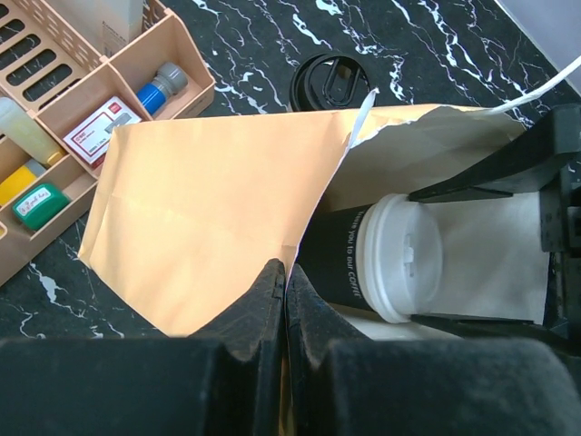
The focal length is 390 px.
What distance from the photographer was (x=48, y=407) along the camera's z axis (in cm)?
3.0

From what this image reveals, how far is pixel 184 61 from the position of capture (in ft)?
1.447

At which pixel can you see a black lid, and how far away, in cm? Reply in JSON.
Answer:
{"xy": [331, 81], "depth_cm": 37.1}

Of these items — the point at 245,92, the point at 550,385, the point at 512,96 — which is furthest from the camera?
the point at 512,96

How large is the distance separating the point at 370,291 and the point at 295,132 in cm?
13.9

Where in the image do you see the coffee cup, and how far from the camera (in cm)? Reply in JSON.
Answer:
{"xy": [343, 259], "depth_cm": 25.9}

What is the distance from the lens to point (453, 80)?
556mm

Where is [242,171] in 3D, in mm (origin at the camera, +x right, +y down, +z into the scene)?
(-19, -19, 160)

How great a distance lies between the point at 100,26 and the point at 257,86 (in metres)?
0.180

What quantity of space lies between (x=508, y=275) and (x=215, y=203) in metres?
0.210

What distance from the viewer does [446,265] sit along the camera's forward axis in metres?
0.294

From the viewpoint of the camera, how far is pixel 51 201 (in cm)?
35.4

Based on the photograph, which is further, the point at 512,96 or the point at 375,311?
the point at 512,96

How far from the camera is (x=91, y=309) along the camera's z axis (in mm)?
397

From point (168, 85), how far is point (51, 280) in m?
0.237

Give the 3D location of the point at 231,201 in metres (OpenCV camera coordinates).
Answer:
(-0.024, -0.007, 0.162)

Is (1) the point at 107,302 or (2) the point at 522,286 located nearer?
(2) the point at 522,286

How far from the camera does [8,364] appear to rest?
0.032m

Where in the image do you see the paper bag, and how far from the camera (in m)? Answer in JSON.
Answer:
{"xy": [204, 209], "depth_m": 0.173}

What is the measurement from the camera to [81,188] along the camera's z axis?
40.3cm
